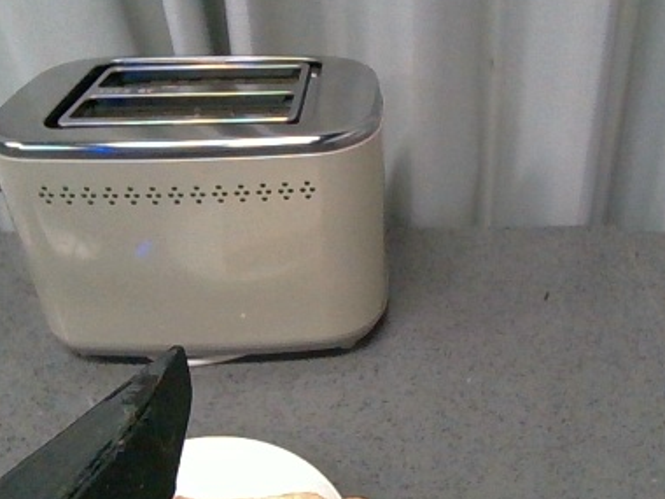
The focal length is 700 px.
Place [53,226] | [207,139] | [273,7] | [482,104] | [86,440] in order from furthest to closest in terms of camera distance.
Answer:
[482,104]
[273,7]
[53,226]
[207,139]
[86,440]

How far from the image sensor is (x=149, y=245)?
46.4 centimetres

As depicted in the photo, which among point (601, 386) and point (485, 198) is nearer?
point (601, 386)

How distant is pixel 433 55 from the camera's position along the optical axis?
0.594m

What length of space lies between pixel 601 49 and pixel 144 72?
1.207ft

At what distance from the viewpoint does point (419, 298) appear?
0.583 m

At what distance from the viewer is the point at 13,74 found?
637 mm

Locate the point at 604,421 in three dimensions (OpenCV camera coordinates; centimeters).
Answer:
(18.2, 11.5, 45.5)

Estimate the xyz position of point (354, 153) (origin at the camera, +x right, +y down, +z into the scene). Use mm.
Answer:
(14, -60, 432)

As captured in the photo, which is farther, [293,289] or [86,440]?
[293,289]

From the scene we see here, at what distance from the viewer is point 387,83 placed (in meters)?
0.625

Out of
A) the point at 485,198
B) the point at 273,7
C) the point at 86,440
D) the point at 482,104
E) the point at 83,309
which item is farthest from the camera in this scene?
the point at 485,198

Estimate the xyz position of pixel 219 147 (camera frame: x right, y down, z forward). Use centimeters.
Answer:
(-6.6, -6.1, 42.1)

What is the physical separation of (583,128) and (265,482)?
0.403 metres

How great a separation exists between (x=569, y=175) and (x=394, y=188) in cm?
16.9

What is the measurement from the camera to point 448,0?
57.4 centimetres

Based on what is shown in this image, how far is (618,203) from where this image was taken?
0.688 metres

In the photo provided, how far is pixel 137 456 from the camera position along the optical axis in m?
0.086

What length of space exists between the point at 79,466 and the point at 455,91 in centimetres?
59.4

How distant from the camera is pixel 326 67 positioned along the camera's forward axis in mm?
515

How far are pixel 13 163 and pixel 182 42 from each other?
217mm

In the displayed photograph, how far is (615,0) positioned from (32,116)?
0.444 metres

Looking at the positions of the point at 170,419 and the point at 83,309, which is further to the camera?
the point at 83,309
